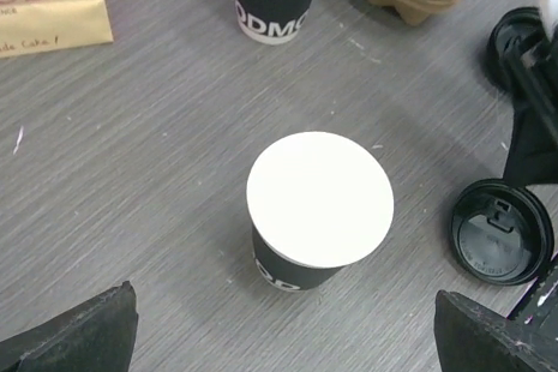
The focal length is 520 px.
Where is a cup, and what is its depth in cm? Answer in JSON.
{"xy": [319, 187], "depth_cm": 31.1}
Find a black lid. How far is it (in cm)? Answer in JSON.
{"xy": [503, 233], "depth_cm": 44.3}
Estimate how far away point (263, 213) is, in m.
0.299
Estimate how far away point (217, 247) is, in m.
0.403
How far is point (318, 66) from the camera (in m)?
0.482
